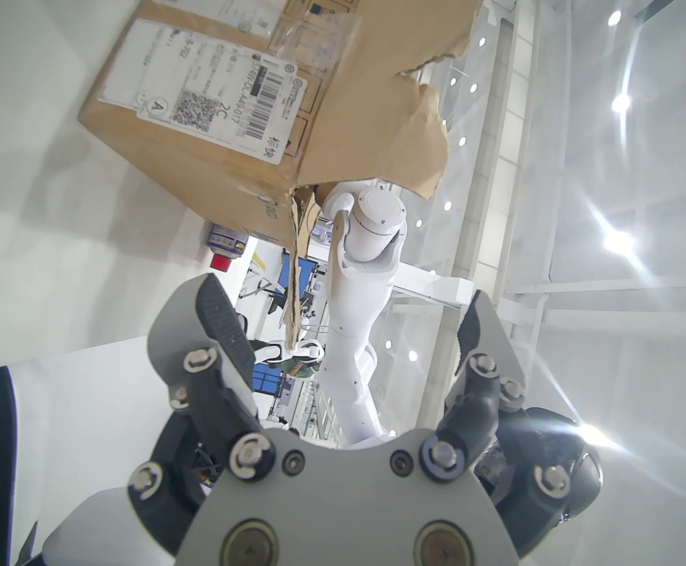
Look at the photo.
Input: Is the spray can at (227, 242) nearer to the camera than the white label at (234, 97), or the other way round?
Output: The white label.
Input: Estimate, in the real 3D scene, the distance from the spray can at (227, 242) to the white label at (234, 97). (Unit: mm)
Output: 320 mm.
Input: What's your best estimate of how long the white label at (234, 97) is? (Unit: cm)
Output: 13.6 cm.
